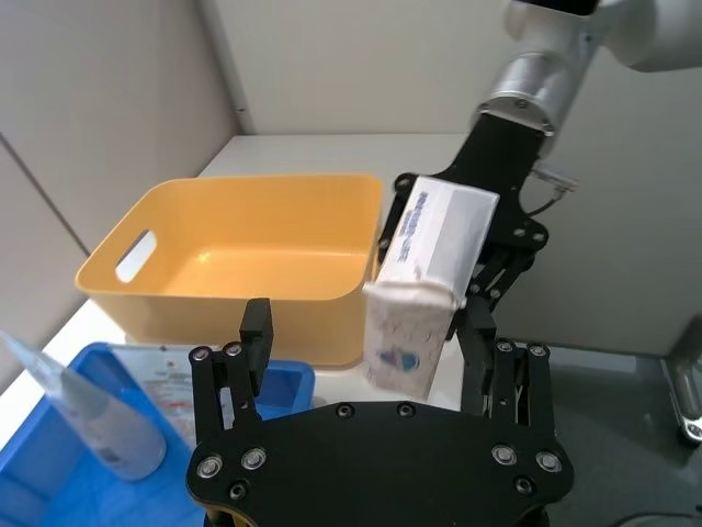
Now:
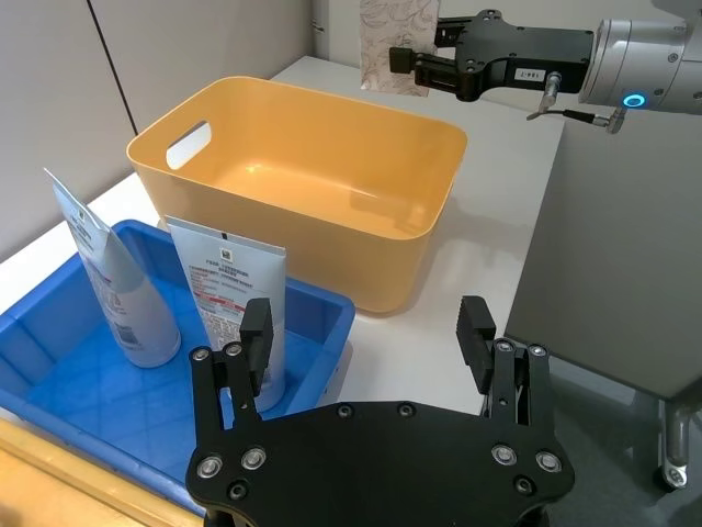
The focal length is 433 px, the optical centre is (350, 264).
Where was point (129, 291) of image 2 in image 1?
[98, 416]
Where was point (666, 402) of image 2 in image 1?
[666, 360]
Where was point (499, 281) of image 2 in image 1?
hidden
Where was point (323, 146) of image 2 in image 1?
[261, 222]
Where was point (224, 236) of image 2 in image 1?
[163, 349]
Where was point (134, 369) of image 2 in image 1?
[126, 484]
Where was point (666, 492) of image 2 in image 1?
[692, 449]
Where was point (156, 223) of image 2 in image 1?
[122, 338]
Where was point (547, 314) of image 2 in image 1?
[529, 308]
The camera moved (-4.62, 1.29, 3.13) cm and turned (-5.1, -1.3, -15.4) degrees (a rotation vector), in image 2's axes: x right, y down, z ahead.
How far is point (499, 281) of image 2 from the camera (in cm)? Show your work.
In image 1: hidden, so can't triangulate
Depth by eye ~ 48.0 cm
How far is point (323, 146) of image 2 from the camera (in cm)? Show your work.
In image 1: (261, 222)
Lens distortion: small
With the camera's turn undone = (261, 222) rotated by (5.1, 1.3, 15.4) degrees = (289, 162)
Parallax in x = 289 - 323 = -34 px
Pixels from centre = 289 - 350 = -61 px
Depth = (focal length * move right - pixels from centre * move ahead) / parallax = (433 * (-4.62) - (-61) * 3.13) / (-34) = (-2000.46 - (-190.93)) / (-34) = -1809.53 / (-34) = 53.2 cm
